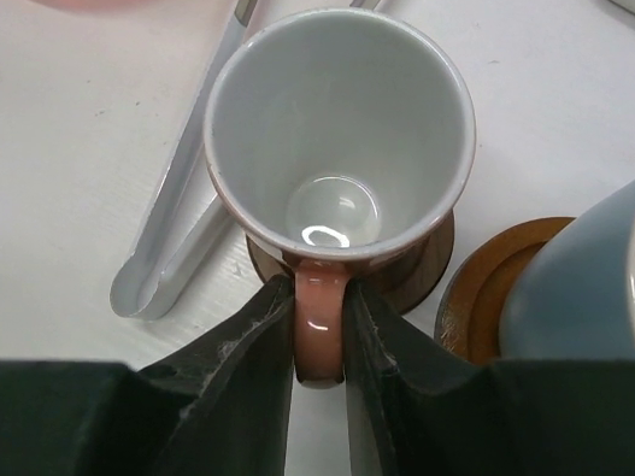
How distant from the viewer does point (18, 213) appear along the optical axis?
213mm

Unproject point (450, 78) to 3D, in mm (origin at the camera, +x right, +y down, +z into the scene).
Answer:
(34, -41, 121)

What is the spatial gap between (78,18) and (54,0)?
1.8 centimetres

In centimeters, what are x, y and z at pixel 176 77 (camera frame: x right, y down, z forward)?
(-6.9, -7.8, 23.0)

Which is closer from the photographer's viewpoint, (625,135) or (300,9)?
(625,135)

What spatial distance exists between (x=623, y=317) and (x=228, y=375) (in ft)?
0.24

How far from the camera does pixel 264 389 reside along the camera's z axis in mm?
82

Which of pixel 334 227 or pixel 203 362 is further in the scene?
pixel 334 227

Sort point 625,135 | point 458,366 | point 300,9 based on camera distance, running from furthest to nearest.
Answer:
point 300,9, point 625,135, point 458,366

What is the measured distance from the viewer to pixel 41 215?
0.21 metres

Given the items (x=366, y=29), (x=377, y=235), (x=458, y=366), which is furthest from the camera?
(x=377, y=235)

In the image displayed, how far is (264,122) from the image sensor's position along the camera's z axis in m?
0.14

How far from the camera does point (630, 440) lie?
3.1 centimetres

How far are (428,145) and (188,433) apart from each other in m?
0.11

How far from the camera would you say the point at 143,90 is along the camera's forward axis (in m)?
0.23

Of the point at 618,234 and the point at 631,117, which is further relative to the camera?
the point at 631,117

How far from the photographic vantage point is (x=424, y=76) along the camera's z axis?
12.8cm

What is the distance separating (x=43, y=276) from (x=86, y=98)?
0.287ft

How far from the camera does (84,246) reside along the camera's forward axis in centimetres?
20.8

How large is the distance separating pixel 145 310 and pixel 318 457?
0.09 metres

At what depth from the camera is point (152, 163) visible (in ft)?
0.71

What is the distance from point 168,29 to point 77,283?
0.13 meters

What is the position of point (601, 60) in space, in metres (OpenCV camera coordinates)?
(0.141, -0.088, 0.227)
